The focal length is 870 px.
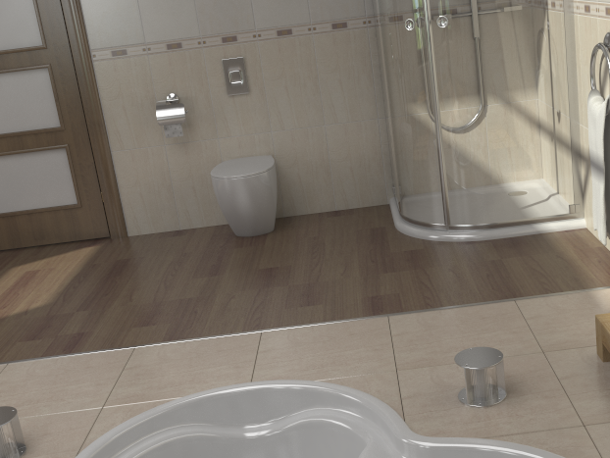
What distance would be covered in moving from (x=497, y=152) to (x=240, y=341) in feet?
5.09

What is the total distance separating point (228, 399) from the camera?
2.93 meters

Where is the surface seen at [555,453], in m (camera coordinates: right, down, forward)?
(0.67, 0.60, 2.29)

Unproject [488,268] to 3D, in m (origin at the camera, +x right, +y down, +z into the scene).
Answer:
(0.80, 0.17, 3.75)

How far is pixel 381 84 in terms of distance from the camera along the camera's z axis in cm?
481

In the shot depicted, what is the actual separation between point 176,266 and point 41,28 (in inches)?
60.6

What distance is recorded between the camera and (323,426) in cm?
281

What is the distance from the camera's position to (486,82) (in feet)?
13.0

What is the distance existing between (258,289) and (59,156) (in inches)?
69.8

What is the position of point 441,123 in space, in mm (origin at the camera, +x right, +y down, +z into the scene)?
(645, -500, 4067)

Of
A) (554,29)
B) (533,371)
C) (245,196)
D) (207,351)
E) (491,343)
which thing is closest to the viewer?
(533,371)

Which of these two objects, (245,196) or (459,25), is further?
(245,196)

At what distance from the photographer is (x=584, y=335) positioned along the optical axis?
2.96 meters

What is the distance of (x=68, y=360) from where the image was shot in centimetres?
344

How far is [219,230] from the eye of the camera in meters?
4.97

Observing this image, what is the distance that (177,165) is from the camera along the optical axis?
5.00 m

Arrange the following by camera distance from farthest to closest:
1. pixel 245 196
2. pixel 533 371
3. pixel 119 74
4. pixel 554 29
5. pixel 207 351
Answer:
pixel 119 74 → pixel 245 196 → pixel 554 29 → pixel 207 351 → pixel 533 371

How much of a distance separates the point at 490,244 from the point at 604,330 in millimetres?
1398

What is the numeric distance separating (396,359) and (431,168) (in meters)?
1.42

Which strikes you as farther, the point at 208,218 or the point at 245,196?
the point at 208,218

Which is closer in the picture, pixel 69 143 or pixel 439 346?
pixel 439 346

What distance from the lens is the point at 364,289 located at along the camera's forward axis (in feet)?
12.2

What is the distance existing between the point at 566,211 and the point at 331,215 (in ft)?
4.59
